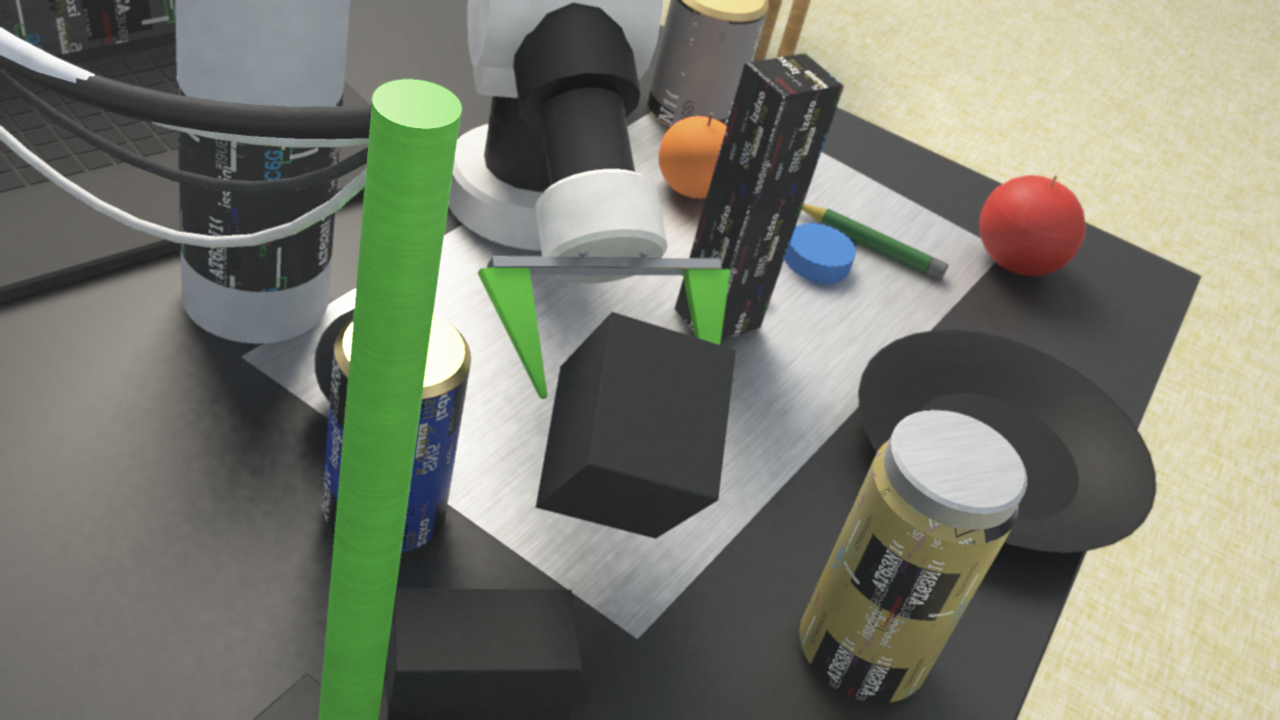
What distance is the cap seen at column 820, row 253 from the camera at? 0.984m.
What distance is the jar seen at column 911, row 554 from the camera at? 0.641m.
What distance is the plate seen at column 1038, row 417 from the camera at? 0.915m.
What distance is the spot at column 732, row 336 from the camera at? 0.919m.
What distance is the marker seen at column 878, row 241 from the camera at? 1.019m.
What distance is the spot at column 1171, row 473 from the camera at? 2.156m.
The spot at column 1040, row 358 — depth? 0.934m.
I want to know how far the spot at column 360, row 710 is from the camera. 0.561m.
